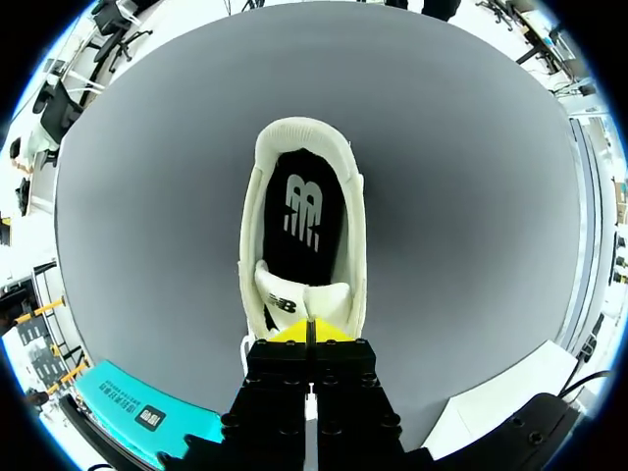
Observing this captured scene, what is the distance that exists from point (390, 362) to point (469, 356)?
0.145 meters

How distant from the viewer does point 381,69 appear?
0.175 m

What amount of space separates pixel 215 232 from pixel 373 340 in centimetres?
21.4

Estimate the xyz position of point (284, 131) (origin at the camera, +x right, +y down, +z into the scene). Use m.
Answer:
(-0.013, -0.049, 0.084)

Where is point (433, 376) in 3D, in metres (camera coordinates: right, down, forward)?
(0.177, 0.198, 0.216)

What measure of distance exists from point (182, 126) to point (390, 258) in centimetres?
29.5

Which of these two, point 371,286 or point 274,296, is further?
point 371,286

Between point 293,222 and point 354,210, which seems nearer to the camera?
point 354,210

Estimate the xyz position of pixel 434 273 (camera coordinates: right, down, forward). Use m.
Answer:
(0.136, 0.036, 0.200)

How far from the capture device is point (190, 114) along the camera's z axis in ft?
0.633

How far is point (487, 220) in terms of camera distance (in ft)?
0.620

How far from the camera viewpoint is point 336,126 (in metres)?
0.188

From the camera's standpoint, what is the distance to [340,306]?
121 millimetres

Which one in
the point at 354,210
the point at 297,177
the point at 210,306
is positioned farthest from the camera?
the point at 210,306

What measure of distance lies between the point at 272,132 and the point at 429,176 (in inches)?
7.03

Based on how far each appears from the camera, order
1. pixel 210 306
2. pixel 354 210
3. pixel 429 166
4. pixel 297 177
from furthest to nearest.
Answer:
1. pixel 210 306
2. pixel 429 166
3. pixel 297 177
4. pixel 354 210

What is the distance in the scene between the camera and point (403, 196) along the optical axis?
0.193 metres

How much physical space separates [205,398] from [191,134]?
40.5cm

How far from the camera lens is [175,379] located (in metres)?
0.243

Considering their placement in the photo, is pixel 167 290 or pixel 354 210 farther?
pixel 167 290

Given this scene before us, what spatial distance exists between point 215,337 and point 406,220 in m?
0.264

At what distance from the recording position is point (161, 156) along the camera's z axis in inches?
7.92

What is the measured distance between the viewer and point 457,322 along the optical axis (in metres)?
0.205
